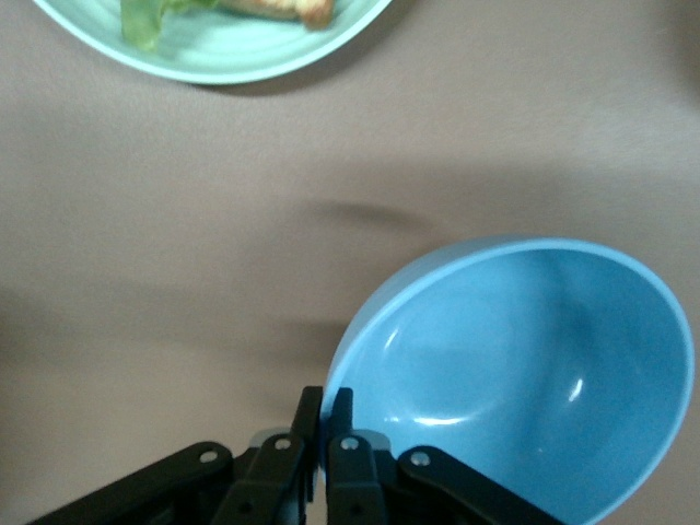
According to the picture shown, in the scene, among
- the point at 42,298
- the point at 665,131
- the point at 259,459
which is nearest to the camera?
the point at 259,459

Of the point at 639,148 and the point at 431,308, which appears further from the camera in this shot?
the point at 639,148

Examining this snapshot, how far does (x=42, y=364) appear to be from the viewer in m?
0.253

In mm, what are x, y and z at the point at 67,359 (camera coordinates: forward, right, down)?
(251, -171, 55)

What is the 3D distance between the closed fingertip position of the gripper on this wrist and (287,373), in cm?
9.0

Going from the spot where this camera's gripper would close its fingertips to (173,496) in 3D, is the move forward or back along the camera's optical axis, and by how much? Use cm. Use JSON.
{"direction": "back", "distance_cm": 6.6}

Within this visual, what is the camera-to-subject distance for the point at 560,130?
0.206 m

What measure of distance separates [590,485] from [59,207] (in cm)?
28.1

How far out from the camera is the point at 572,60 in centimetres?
19.7

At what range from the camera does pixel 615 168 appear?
8.29 inches

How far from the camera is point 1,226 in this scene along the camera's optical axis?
22.7 cm

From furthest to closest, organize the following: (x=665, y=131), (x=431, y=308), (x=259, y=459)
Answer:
1. (x=665, y=131)
2. (x=431, y=308)
3. (x=259, y=459)

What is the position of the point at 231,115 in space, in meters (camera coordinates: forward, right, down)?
(0.208, -0.060, -0.075)

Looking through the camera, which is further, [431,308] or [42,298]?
[42,298]

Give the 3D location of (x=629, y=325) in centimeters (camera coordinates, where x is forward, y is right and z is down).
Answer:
(15.4, 10.1, 2.1)

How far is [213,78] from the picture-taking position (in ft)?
0.590

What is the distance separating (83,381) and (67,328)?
3.5 centimetres

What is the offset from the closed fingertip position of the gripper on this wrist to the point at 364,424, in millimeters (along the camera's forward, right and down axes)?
(15, 15, 4)

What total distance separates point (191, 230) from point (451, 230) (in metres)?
0.137

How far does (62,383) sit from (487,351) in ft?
0.815

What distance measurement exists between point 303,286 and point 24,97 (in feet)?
0.545

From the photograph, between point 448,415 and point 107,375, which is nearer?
point 448,415

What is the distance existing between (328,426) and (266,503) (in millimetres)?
51

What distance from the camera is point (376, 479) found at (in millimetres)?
98

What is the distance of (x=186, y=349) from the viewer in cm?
24.7

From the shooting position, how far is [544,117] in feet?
0.670

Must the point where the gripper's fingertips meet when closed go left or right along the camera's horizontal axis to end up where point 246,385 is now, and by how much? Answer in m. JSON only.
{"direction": "left", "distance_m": 0.054}
